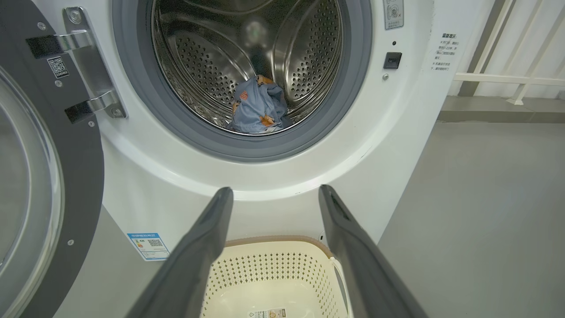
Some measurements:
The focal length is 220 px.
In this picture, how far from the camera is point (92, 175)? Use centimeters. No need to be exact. 26
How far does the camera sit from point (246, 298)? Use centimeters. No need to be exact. 45
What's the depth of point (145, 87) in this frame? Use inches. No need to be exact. 11
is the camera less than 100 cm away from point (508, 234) yep
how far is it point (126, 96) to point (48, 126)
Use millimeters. 99
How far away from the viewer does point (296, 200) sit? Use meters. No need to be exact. 0.40
